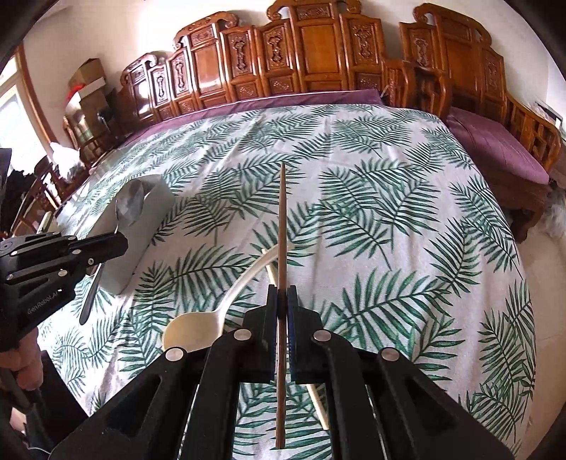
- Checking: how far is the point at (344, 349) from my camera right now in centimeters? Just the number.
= 7.2
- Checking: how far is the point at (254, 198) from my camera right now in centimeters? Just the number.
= 30.9
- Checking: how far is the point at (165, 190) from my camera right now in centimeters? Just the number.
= 32.0
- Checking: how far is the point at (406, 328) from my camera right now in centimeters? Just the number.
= 16.3
